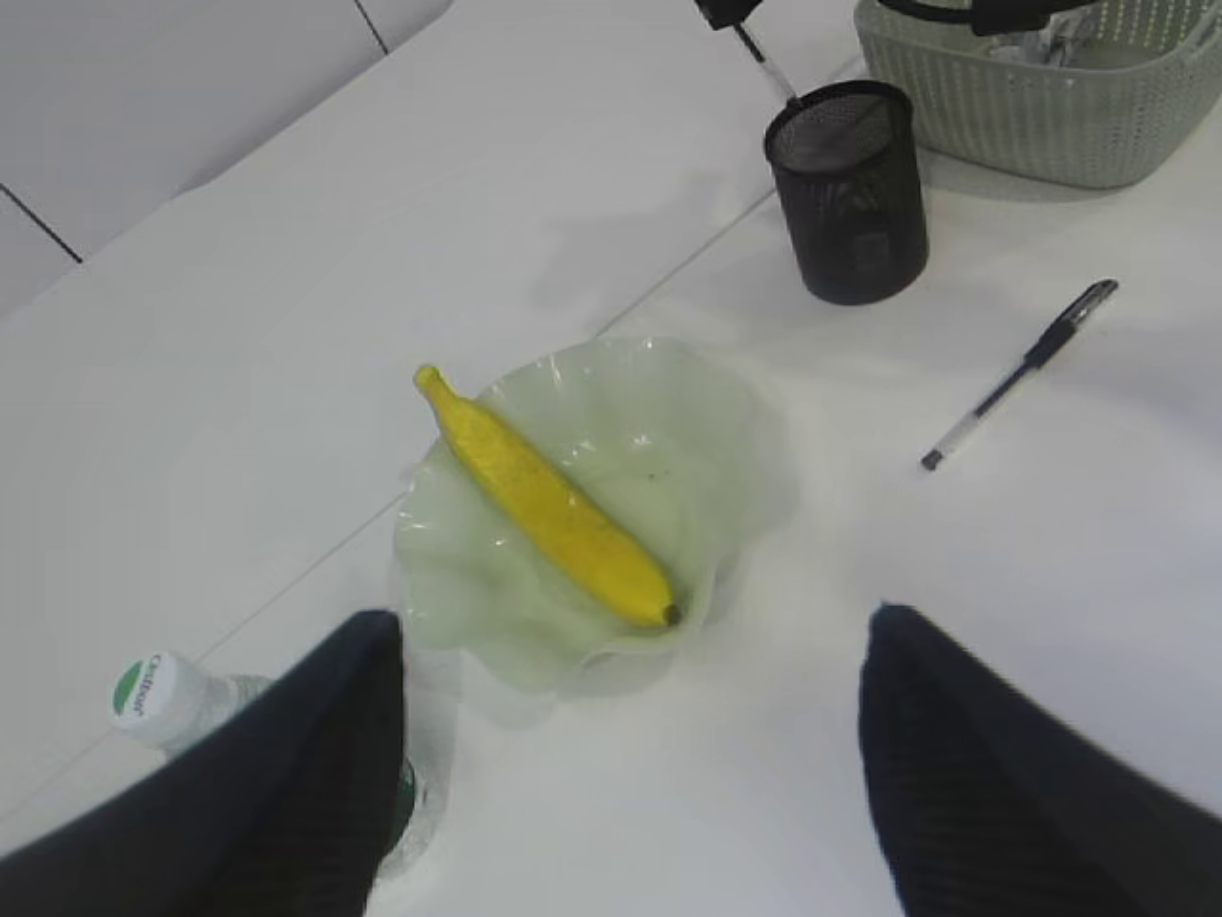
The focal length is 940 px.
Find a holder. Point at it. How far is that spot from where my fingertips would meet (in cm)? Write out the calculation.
Where the fingertips would meet: at (631, 676), depth ~ 12.0 cm
Holder: at (850, 188), depth ~ 52.7 cm
Forward = object depth - fingertip depth = 52.7 - 12.0 = 40.7 cm
Right of the fingertips ~ 13.0 cm
Down from the fingertips ~ -16.6 cm
Total distance = sqrt(forward**2 + right**2 + down**2) = sqrt(40.7**2 + 13.0**2 + (-16.6)**2) = 45.8 cm
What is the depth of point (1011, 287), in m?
0.559
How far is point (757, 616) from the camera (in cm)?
48.5
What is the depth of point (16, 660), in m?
0.662
